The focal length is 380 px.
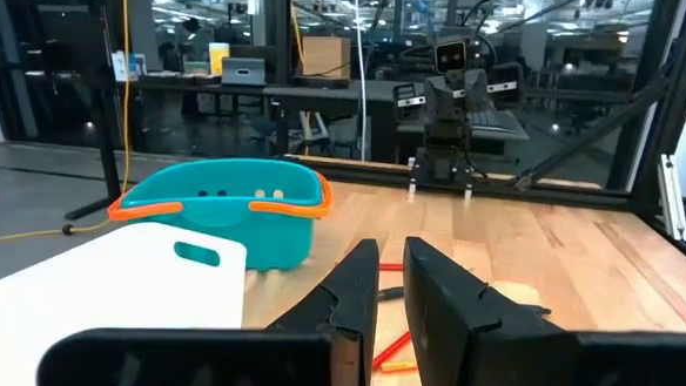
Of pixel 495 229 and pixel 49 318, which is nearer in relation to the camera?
pixel 49 318

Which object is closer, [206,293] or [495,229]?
[206,293]

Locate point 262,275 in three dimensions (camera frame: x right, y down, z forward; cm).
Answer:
(-9.4, 9.7, 45.1)

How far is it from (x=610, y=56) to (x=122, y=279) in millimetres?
3679

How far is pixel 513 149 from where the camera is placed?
1016mm

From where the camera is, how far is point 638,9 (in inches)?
110.95

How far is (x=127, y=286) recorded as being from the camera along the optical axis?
0.380 metres

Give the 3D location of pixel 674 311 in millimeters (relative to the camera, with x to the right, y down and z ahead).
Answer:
(366, 131, 401)

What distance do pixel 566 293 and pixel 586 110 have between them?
10.827 feet

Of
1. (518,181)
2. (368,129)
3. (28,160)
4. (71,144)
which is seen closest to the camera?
(518,181)

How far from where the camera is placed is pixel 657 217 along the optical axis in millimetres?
642

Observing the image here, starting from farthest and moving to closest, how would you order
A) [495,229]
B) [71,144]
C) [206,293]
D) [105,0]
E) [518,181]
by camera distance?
[71,144] > [105,0] > [518,181] > [495,229] > [206,293]

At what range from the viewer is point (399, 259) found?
494mm

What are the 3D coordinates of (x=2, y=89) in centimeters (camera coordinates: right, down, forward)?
(-330.4, -100.6, 378.6)

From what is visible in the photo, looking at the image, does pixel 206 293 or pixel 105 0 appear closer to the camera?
pixel 206 293

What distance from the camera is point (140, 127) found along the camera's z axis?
12.405 ft

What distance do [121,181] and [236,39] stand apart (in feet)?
4.940

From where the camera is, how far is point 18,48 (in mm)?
3607

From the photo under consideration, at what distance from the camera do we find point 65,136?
12.714 ft

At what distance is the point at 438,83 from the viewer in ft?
1.823

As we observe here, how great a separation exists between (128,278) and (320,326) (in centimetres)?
38.6

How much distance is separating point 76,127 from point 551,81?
4.418 metres

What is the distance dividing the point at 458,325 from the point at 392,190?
2.272 feet
